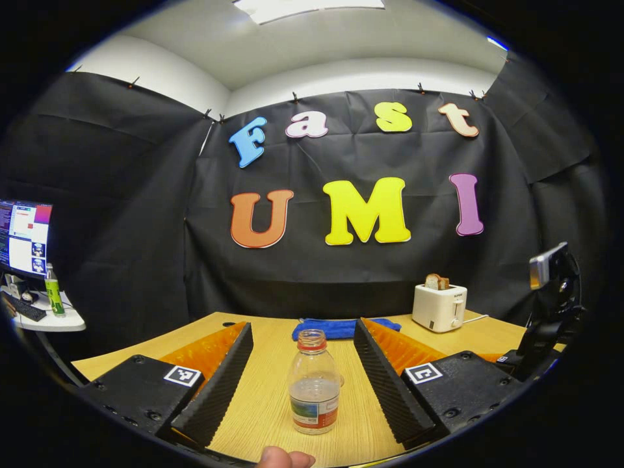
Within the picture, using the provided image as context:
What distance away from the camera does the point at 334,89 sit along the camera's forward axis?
3.491 feet

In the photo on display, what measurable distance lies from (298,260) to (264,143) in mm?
674

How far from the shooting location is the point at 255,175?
89.3cm

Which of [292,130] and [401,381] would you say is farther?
[292,130]

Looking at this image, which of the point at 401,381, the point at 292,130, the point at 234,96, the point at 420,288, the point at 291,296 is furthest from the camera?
the point at 234,96

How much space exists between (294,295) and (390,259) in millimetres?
376

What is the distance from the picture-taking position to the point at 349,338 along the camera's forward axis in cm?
50.1

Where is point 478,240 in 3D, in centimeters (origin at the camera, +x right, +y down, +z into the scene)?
(70.0, 2.7, 66.5)

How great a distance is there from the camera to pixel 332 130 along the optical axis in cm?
86.5

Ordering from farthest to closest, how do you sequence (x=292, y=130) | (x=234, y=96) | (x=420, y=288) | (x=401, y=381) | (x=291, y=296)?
(x=234, y=96) → (x=292, y=130) → (x=291, y=296) → (x=420, y=288) → (x=401, y=381)

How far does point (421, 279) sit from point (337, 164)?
0.613 m

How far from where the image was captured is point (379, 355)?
9.0 cm

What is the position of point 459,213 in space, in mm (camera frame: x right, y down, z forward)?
(596, -97, 681)

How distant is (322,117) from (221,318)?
110.9 cm

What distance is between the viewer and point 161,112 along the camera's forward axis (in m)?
0.717

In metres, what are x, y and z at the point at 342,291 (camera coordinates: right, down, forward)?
(0.106, 0.228, 0.695)

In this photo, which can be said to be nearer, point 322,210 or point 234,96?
point 322,210

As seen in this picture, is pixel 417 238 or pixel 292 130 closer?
pixel 417 238

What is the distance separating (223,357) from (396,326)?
55.6 centimetres

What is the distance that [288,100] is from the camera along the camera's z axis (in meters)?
0.995

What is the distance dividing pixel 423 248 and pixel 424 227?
9.2 cm

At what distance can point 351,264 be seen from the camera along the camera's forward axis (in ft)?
2.326

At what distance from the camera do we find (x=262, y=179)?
0.877 meters
